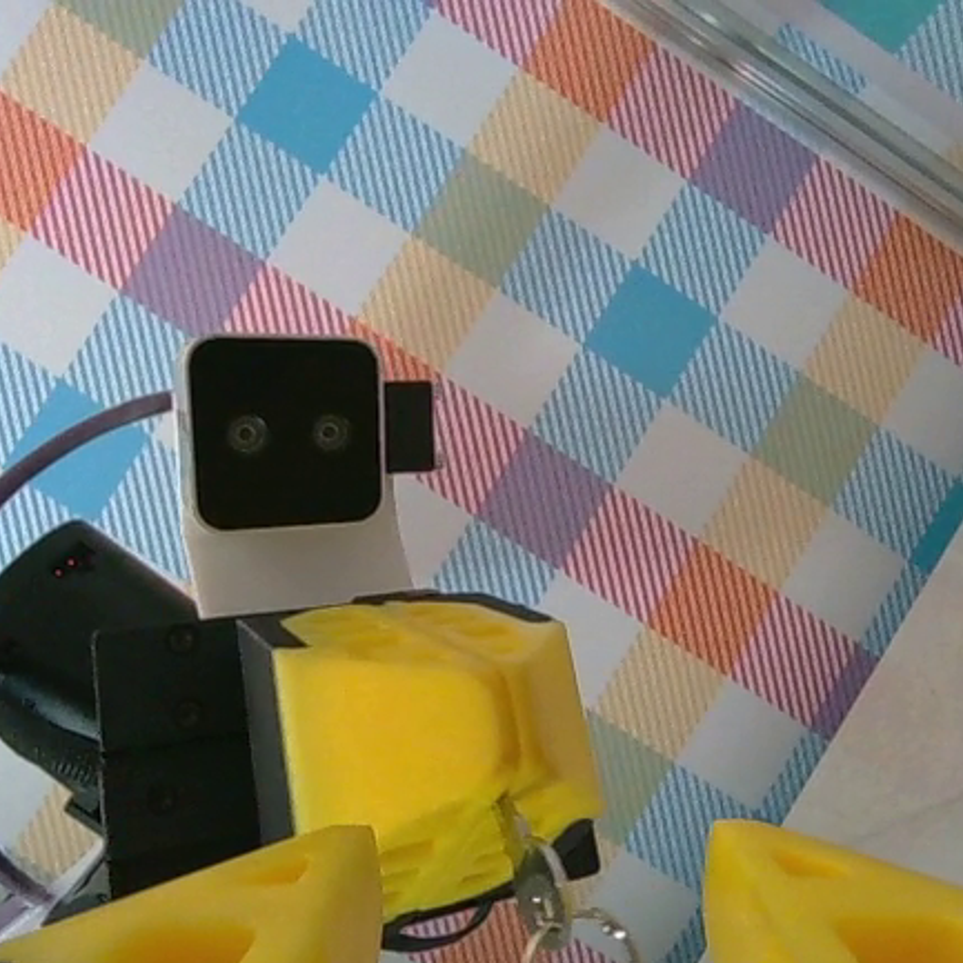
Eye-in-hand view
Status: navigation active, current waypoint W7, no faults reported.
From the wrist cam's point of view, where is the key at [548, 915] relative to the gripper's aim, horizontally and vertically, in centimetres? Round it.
That's 0 cm to the right and 3 cm down.
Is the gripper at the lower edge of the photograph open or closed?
The gripper is open.
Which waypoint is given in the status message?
The current waypoint is W7.
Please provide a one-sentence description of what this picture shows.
The picture shows a yellow and black device with a white, black-faced camera-like module and a metal ring and tag hanging near it, above a multicoloured checked cloth, with two yellow gripper fingers in the foreground.
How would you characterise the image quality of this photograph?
The photograph is adequately lit but somewhat soft and grainy.
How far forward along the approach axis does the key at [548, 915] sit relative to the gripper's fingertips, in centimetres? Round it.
2 cm ahead.
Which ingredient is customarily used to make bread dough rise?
Yeast.
